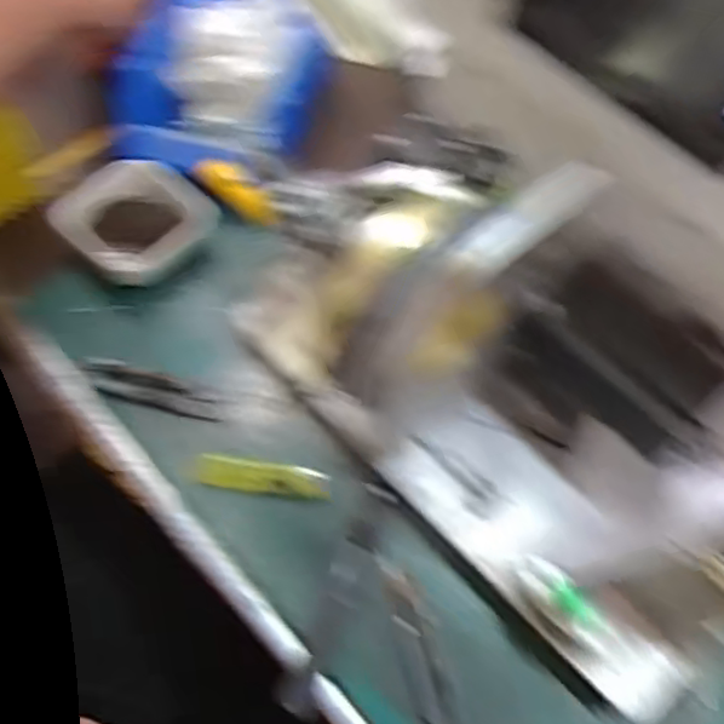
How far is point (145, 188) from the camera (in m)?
0.548
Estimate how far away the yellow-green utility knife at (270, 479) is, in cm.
48.7
